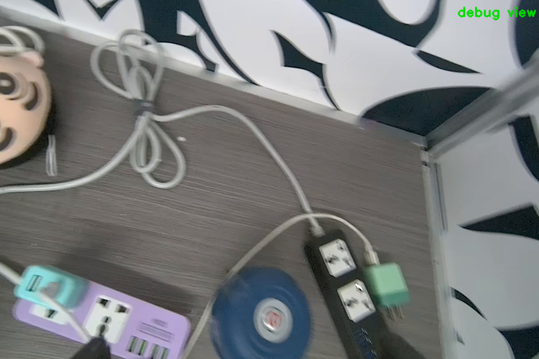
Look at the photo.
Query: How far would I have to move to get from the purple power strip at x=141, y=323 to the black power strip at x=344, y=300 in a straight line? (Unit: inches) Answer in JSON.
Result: {"result_in": 8.8}
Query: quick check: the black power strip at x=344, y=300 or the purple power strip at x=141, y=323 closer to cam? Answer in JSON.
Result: {"result": "purple power strip"}
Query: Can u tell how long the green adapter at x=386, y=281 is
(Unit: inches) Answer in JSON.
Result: {"result_in": 2.8}
